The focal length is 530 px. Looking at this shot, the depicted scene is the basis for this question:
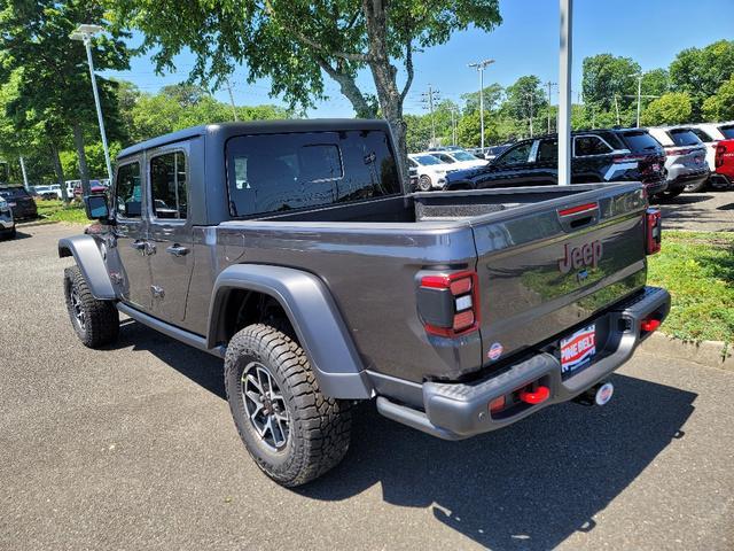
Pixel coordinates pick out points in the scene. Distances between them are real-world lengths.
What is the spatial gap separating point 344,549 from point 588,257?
5.93ft

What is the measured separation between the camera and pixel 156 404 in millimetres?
4023

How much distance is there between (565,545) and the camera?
7.55 ft

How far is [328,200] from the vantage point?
3582 mm

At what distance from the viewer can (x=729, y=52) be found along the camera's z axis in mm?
65688

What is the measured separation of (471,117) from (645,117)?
23372 mm

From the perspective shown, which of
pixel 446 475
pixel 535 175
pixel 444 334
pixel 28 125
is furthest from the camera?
pixel 28 125

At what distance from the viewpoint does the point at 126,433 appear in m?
3.61

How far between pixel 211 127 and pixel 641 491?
304 centimetres

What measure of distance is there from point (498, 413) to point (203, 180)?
2134 millimetres

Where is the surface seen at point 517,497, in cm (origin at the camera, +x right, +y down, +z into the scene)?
(76, 112, 266)

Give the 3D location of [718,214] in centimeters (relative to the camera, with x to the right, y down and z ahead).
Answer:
(658, -115, 990)

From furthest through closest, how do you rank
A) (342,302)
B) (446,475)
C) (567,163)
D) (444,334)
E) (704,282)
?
(567,163) > (704,282) > (446,475) > (342,302) > (444,334)

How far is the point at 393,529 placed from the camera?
2.50 m

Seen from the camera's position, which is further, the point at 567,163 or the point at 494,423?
the point at 567,163

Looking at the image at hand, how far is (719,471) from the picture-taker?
2713 millimetres

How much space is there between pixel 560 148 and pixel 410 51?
6.14m

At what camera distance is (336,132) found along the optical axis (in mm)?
3658

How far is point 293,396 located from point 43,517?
1.50m

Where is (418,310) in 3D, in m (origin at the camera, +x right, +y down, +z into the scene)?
(0.20, 0.14, 2.09)

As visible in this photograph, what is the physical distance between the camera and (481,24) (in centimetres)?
1122

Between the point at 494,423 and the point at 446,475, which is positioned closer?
the point at 494,423
